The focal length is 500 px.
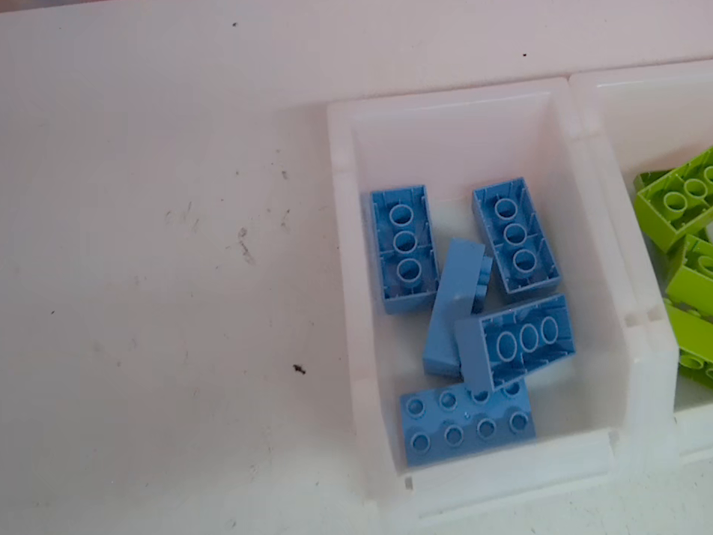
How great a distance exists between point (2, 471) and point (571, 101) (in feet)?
1.067

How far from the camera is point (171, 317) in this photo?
1.030 ft

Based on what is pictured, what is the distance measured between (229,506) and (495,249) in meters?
0.179

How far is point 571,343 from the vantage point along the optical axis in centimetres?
24.7

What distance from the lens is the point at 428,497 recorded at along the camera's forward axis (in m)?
0.213

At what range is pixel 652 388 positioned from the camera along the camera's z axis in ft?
0.607

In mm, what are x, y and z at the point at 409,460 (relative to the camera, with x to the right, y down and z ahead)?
(26, 86, 239)

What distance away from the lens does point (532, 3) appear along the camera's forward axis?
0.374 m

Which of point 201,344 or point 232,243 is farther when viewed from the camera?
point 232,243

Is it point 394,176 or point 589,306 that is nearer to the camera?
point 589,306

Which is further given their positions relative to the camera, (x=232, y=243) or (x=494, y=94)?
(x=232, y=243)

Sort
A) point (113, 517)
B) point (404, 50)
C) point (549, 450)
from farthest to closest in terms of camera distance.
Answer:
point (404, 50) → point (113, 517) → point (549, 450)

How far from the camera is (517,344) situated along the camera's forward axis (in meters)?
0.231

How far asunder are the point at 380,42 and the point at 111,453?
0.288 meters

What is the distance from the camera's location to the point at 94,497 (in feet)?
0.923

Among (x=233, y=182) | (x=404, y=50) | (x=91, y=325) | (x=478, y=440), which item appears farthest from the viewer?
(x=404, y=50)

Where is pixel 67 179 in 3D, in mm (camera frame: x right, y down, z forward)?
(-165, -49, 364)

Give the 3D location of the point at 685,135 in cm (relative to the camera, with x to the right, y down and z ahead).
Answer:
(19.4, -7.5, 26.4)

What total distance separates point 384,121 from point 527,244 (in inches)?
3.93

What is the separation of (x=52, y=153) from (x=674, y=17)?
1.442ft

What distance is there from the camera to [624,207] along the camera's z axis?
0.208 meters

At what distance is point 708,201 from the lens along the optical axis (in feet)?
0.831

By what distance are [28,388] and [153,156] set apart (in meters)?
0.139
